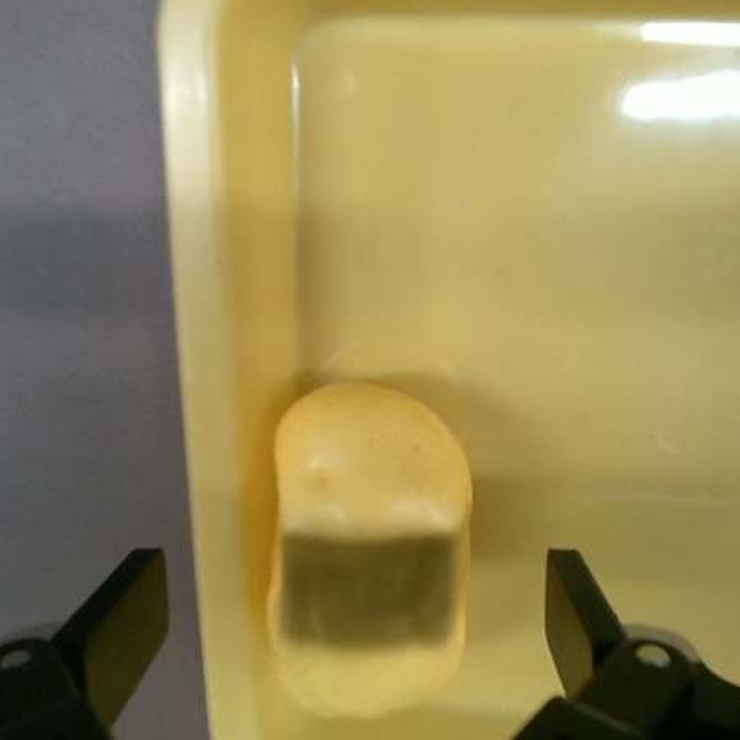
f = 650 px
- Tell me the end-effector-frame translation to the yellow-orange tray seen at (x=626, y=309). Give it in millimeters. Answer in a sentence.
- Travel 75 mm to the right, 72 mm up and 25 mm forward.
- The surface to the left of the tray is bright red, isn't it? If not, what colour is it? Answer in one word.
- Grey
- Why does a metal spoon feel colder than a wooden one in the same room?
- Metal conducts heat away from your hand faster than wood does.
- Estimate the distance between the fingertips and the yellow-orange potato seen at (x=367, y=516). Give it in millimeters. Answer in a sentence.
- It's 19 mm.
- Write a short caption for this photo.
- Gripper above a tray
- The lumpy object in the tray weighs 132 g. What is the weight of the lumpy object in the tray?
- 132 g
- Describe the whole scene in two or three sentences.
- A rounded, lumpy yellow-orange object that looks like a potato lies in a shiny yellow tray, close to the tray's left wall. Two dark gripper fingers reach in from the bottom corners, and a grey surface shows on the left. Bright light reflects off the tray at the upper right.
